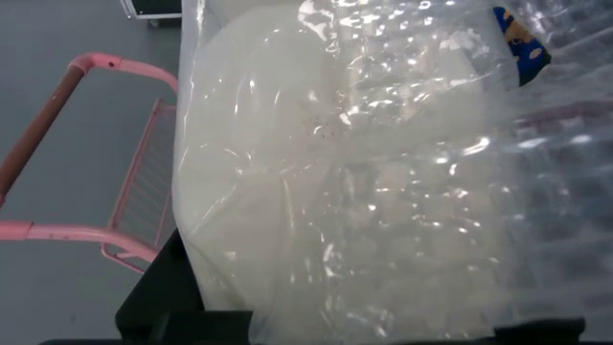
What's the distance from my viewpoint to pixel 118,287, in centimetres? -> 135.5 centimetres
